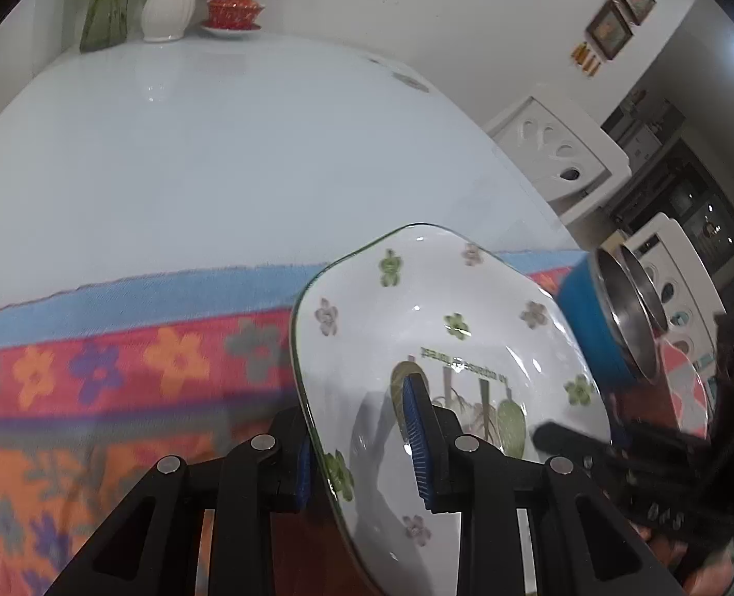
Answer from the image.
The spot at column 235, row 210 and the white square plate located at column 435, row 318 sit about 0.131 m from each other.
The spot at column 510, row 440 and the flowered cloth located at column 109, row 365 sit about 0.197 m from each other.
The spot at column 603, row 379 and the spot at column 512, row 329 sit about 0.093 m from each other.
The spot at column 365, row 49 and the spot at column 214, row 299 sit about 0.729 m from each other.
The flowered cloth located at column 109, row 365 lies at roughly 0.096 m from the camera.
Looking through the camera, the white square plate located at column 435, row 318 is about 0.169 m away.
